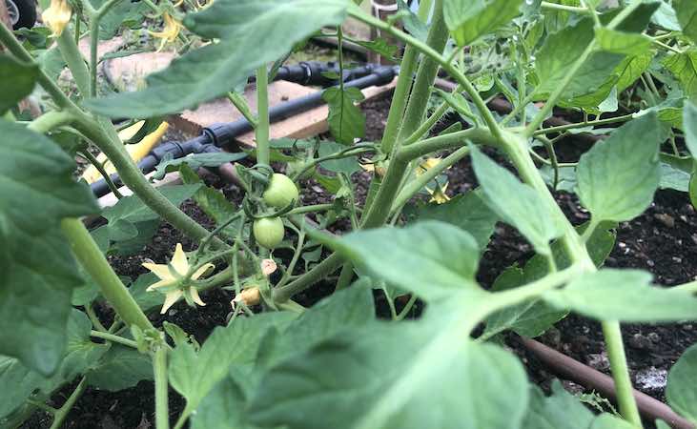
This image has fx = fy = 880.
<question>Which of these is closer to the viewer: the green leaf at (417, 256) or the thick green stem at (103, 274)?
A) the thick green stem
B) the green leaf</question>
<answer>B</answer>
